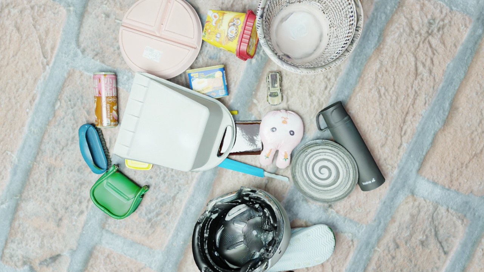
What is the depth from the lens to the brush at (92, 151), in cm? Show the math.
Edge pixels: (84, 124), (102, 173)
Physical size parallel to the image plane: about 14.3 cm
Size in the image = sqrt((102 - 84)^2 + (173 - 124)^2) = 52 px
Focal length: about 350 px
Distance = focal length * physical size / size in the image = 350 * 14.3 / 52 = 96.2 cm
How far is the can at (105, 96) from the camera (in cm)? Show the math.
Edge pixels: (104, 72), (107, 127)
Physical size parallel to the image plane: about 15.0 cm
Size in the image = sqrt((107 - 104)^2 + (127 - 72)^2) = 55 px
Distance = focal length * physical size / size in the image = 350 * 15.0 / 55 = 95.5 cm
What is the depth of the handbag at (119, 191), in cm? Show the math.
Edge pixels: (97, 180), (137, 207)
Physical size parallel to the image plane: about 13.5 cm
Size in the image = sqrt((137 - 97)^2 + (207 - 180)^2) = 48 px
Distance = focal length * physical size / size in the image = 350 * 13.5 / 48 = 98.4 cm
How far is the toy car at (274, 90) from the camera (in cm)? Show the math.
Edge pixels: (273, 71), (274, 105)
Physical size parallel to the image plane: about 9.1 cm
Size in the image = sqrt((274 - 273)^2 + (105 - 71)^2) = 34 px
Distance = focal length * physical size / size in the image = 350 * 9.1 / 34 = 93.7 cm
